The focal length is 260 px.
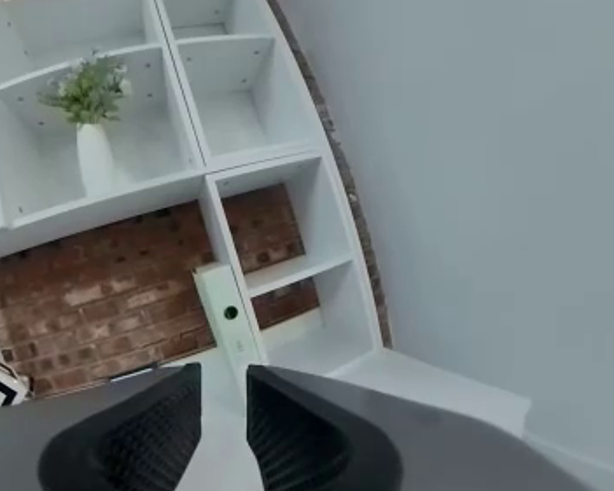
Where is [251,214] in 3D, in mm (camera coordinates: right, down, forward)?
(-180, -105, 855)

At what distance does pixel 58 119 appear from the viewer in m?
0.461

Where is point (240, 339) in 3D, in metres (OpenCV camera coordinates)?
(-0.122, 0.186, 0.489)

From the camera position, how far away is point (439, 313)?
902 millimetres

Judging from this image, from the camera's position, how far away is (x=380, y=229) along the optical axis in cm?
103.9

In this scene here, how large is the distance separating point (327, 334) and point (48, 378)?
0.904m

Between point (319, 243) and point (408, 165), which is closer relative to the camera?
point (319, 243)

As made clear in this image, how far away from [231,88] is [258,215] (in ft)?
1.411

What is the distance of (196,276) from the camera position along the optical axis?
2.039ft

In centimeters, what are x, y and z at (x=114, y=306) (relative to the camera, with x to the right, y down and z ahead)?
(-55.9, 19.1, 63.5)

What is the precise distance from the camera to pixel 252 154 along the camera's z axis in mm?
541

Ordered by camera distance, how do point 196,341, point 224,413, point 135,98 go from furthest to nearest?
point 196,341 → point 135,98 → point 224,413

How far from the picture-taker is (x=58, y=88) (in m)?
0.361

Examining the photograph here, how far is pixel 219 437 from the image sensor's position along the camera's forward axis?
44.0 centimetres

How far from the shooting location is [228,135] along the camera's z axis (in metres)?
0.762

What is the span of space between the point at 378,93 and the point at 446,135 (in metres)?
0.273

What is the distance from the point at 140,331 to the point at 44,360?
1.114 ft

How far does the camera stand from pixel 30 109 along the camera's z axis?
366 mm

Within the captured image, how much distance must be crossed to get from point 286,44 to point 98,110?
503 millimetres

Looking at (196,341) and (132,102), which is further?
(196,341)

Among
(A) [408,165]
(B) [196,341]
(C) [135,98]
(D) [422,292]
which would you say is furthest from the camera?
(D) [422,292]

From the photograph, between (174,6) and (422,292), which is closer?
(174,6)

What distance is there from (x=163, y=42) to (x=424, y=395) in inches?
36.28
